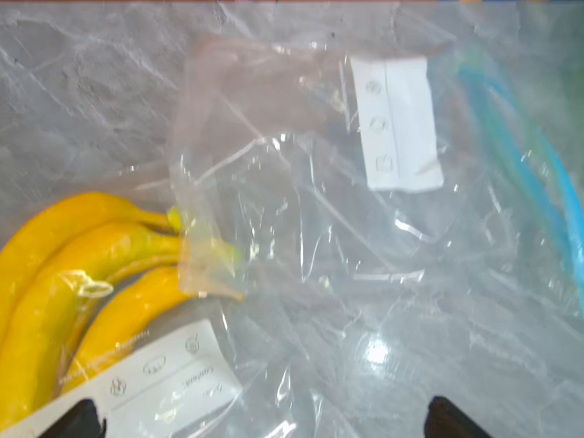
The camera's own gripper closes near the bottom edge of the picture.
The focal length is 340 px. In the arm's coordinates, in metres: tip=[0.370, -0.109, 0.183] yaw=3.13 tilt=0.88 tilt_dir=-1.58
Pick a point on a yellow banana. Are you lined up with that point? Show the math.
Yellow banana: at (108, 254)
Going straight down, the gripper lands at: (266, 395)
Error right in the picture ≈ -0.111 m
Error up in the picture ≈ 0.086 m
Picture right, in the arm's axes = (cos(yaw), sin(yaw)) = (cos(3.13), sin(3.13)) = (-1.000, 0.012)
Picture up, in the arm's axes = (-sin(yaw), cos(yaw)) = (-0.012, -1.000)
Move = error right × picture right + error up × picture up = -0.111 × (-1.000, 0.012) + 0.086 × (-0.012, -1.000) = (0.110, -0.087) m
Target = tip + move = (0.370, -0.109) + (0.110, -0.087) = (0.480, -0.196) m
Length of the move = √(0.110² + (-0.087)²) = 0.140 m
Lined up (within 0.02 m)? 0.140 ≥ 0.02, so no
